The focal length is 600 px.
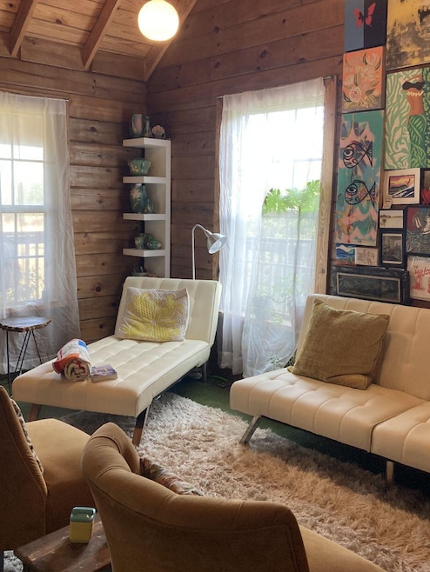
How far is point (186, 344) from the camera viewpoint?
411 centimetres

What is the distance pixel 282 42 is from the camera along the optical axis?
412cm

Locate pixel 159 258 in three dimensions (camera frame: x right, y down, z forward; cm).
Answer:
(-48, -24, 519)

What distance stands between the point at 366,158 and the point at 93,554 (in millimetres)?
2797

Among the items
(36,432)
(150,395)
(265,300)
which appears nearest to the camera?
(36,432)

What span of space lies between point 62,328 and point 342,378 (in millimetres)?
2453

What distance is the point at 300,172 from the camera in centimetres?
406

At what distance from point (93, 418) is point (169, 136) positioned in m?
2.52

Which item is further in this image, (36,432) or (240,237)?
(240,237)

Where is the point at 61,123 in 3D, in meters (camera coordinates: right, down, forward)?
(-1.20, -1.28, 4.65)

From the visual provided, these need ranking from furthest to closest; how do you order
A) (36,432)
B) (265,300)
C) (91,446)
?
(265,300) → (36,432) → (91,446)

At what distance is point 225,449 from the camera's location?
3.29 meters

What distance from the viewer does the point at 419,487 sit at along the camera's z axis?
9.59 ft

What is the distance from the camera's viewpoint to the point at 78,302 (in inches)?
195

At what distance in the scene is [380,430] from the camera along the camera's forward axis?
2.71 metres

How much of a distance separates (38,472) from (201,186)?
3.26 metres

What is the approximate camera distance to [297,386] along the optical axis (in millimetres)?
3258

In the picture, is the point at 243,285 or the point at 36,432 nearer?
the point at 36,432

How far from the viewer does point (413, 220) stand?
11.3 ft

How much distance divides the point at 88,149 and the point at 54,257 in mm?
947

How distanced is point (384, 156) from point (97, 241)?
2.53 m

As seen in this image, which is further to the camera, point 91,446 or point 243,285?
point 243,285

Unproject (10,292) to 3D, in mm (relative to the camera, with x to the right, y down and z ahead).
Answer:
(-1529, 48, 4483)
